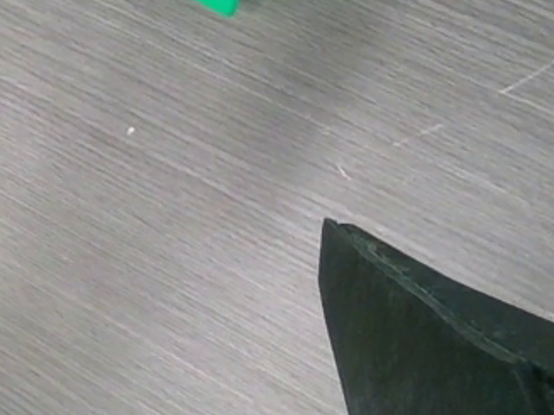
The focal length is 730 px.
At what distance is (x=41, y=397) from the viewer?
0.372 m

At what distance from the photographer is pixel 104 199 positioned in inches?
13.49

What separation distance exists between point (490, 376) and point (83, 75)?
0.277 meters

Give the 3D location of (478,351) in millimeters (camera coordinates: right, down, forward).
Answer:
(22, 16, 93)

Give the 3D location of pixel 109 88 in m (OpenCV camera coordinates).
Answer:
(-0.078, -0.055, 0.330)

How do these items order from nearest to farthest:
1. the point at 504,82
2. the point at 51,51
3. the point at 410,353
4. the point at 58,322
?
the point at 410,353
the point at 504,82
the point at 51,51
the point at 58,322

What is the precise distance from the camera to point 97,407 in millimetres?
369

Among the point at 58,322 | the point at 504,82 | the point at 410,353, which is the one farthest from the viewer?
the point at 58,322

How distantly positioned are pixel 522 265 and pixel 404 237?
1.82 inches

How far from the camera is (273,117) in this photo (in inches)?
12.73

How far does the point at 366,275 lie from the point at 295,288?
21.1cm

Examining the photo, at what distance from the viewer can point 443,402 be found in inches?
4.06

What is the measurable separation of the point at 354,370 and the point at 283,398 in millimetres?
225

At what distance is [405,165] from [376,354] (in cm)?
20.2

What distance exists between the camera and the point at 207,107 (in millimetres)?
326

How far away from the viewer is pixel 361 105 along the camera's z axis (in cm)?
31.7

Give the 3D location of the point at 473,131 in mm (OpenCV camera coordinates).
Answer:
(76, -31, 314)

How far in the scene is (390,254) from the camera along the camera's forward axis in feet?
0.424

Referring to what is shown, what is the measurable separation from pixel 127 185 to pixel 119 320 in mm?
68

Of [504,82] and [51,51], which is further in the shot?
[51,51]

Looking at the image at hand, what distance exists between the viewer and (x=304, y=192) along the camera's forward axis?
0.329 m

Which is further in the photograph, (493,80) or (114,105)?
(114,105)
